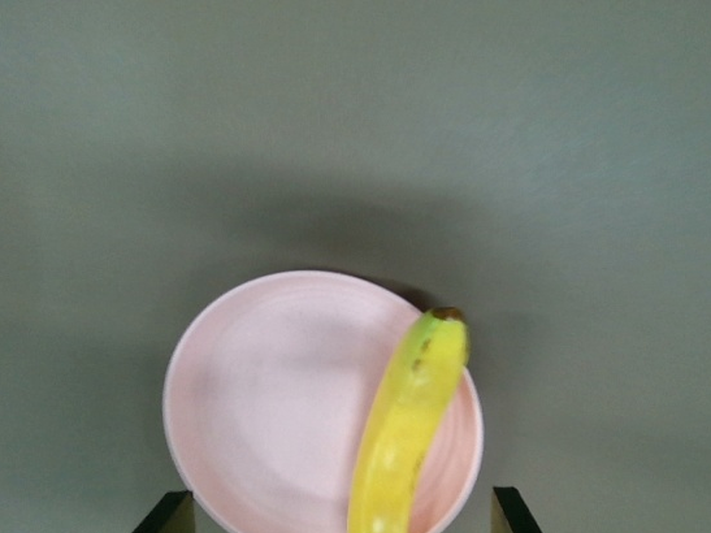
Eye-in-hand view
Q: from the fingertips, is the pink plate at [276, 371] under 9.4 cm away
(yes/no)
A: No.
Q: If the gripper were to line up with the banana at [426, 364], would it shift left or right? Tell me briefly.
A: Measured against the claw, the banana at [426, 364] lies right.
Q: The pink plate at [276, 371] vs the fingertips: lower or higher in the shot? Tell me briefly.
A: In the shot, the pink plate at [276, 371] appears higher than the fingertips.
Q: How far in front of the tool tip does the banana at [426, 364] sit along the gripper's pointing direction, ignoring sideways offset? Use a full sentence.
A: Along the gripper's pointing direction, the banana at [426, 364] lies ahead of the fingertips by 0.072 m.
